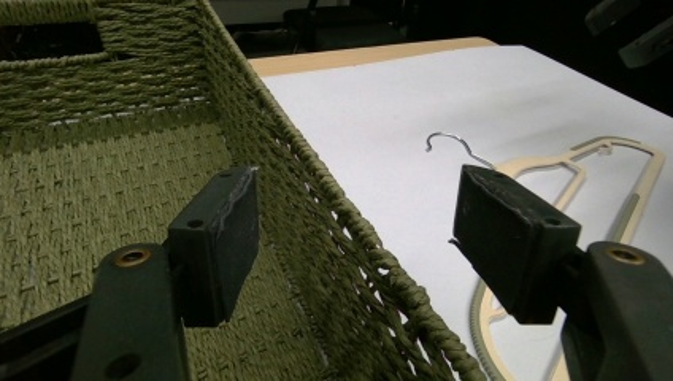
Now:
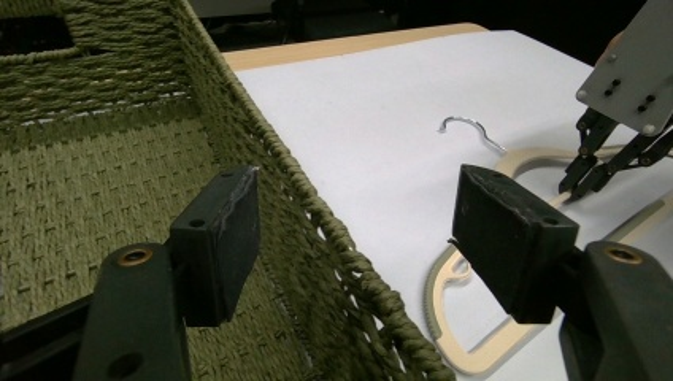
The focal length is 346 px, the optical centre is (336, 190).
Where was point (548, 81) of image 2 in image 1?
[556, 96]
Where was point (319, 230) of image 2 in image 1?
[345, 230]
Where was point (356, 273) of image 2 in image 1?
[382, 270]
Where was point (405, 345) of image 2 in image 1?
[431, 336]
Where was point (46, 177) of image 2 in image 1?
[73, 175]
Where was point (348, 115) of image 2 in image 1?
[361, 123]
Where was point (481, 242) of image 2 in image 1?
on the gripper
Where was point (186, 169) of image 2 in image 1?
[206, 171]
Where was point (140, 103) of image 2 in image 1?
[161, 107]
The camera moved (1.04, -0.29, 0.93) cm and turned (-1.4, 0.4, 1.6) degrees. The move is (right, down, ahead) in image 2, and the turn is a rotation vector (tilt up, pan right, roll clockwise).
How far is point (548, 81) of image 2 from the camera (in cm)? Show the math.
Match in image 1: (556, 96)
Lens distortion: small
Corrected for the turn = (556, 96) rotated by (1.4, -0.4, -1.6) degrees = (551, 81)
Parallax in x = 551 − 548 = 3 px, too small to triangulate
Depth by eye ≈ 52.2 cm
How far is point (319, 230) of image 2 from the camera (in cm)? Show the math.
Match in image 1: (345, 230)
Lens distortion: small
Corrected for the turn = (345, 230) rotated by (1.4, -0.4, -1.6) degrees = (344, 221)
Parallax in x = 344 − 319 = 25 px
Pixels from centre = 344 − 336 = 8 px
Depth = (focal length × move right − pixels from centre × move ahead) ÷ parallax = (346 × 1.04 − 8 × 0.93) ÷ 25 = (359.84 − 7.44) ÷ 25 = 352.4 ÷ 25 = 14.1 cm
